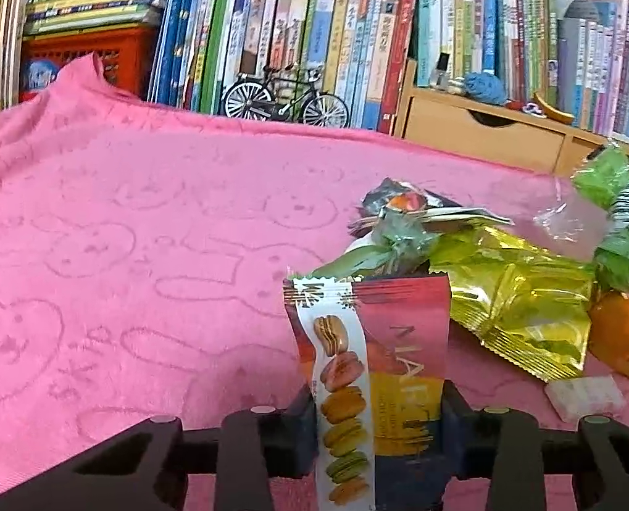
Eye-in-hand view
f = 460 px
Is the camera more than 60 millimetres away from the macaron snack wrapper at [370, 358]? yes
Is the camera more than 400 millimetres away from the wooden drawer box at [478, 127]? yes
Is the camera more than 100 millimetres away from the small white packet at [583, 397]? yes
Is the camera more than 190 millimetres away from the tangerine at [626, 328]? yes
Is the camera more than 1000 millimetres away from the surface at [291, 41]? no
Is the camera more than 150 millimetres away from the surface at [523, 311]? yes
